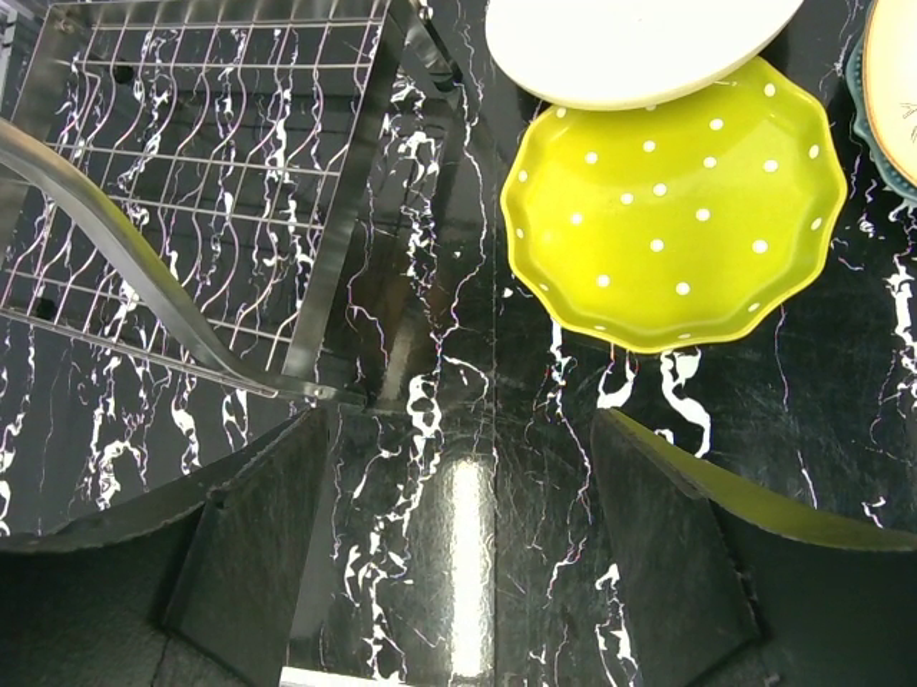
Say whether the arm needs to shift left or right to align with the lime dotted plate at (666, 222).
right
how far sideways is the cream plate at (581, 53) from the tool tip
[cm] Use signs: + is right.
+8.2
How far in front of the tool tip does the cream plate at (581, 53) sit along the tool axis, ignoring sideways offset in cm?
31.3
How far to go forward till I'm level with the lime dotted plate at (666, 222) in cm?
20.2
